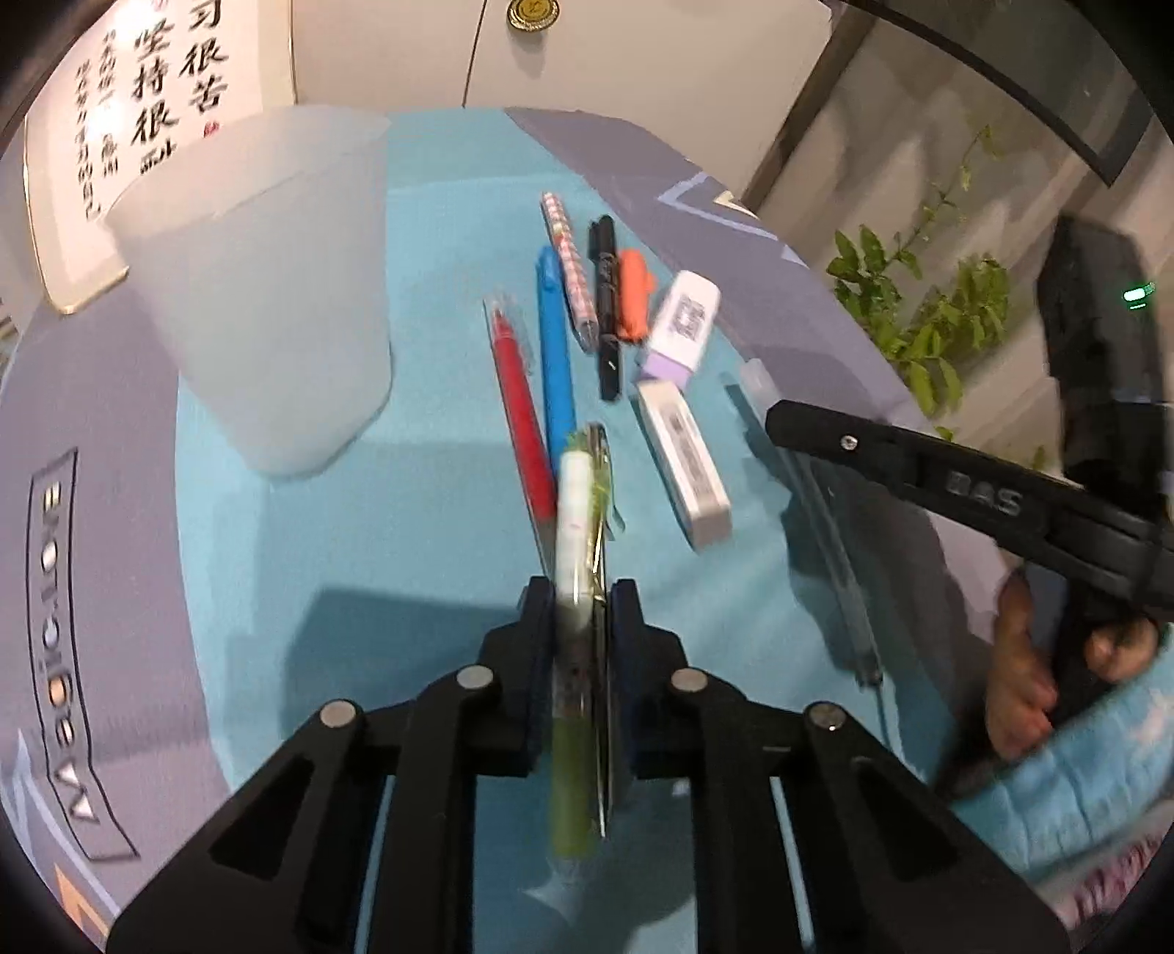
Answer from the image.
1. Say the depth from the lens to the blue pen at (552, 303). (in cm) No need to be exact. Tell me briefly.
Roughly 18 cm.
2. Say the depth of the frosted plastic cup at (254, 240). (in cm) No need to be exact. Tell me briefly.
Roughly 6 cm.
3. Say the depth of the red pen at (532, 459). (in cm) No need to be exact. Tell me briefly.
Roughly 15 cm.
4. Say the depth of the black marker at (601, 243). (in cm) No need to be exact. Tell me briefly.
Roughly 22 cm.
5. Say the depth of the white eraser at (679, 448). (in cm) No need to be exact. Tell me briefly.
Roughly 16 cm.
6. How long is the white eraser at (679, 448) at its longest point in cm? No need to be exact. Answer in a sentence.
I'd put the white eraser at (679, 448) at 6 cm.
